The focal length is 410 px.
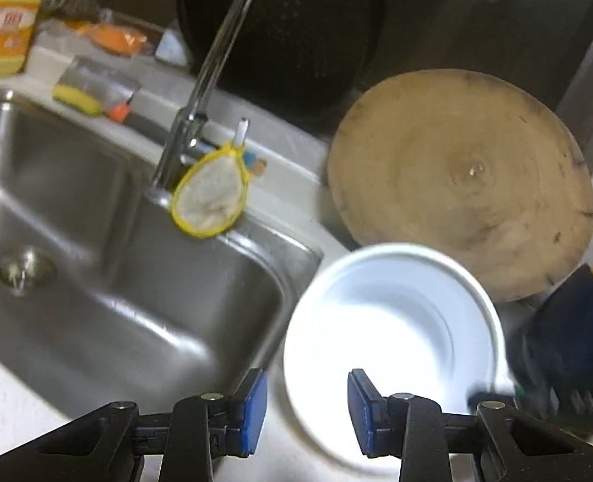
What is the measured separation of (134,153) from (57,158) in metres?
0.15

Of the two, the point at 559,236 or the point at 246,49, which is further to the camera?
the point at 246,49

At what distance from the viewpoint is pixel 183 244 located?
0.53 meters

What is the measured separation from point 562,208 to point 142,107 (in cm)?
67.0

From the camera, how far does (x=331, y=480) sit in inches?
9.69

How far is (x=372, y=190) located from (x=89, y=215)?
17.13 inches

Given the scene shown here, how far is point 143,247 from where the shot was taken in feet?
1.82

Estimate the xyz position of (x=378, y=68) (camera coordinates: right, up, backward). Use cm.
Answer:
(13.2, 28.7, -62.9)

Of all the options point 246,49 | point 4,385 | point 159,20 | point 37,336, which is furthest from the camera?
point 159,20

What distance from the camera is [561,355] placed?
41.9 centimetres

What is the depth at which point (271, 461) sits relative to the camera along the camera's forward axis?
24.2 cm

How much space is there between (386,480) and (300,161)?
47.3 centimetres

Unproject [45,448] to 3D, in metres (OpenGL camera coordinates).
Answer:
(-0.053, -0.042, -0.066)

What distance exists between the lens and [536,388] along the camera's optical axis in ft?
1.47

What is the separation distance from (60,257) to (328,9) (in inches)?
21.87

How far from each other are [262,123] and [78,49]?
40.4cm

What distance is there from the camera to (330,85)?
55.9cm

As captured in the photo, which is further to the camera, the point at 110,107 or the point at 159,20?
the point at 159,20

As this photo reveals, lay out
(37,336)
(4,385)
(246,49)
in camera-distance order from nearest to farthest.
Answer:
1. (4,385)
2. (37,336)
3. (246,49)

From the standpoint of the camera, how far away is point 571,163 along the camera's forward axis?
0.49 meters

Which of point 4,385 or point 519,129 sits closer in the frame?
point 4,385

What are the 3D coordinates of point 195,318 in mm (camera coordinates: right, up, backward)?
(-142, -107, -557)

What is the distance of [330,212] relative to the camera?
62.7 centimetres
